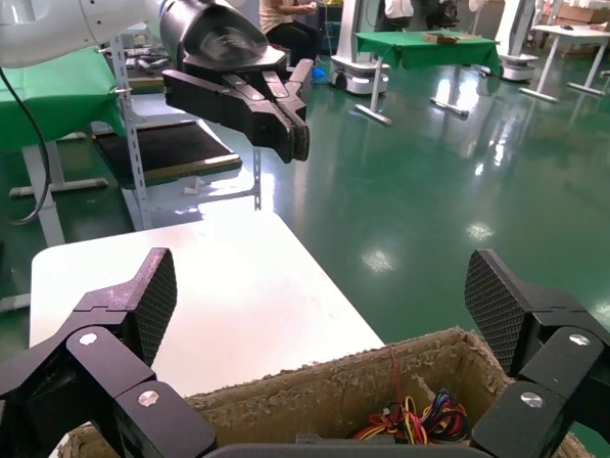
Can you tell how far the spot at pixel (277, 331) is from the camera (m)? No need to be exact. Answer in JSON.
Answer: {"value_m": 0.8}
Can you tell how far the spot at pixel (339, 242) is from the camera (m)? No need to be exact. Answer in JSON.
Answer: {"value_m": 2.3}
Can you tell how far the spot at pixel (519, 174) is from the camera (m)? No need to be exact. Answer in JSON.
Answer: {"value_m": 3.1}
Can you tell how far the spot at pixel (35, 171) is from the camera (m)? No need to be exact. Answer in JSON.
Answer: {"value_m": 1.4}
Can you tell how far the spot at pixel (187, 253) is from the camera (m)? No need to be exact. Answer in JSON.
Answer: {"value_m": 1.0}
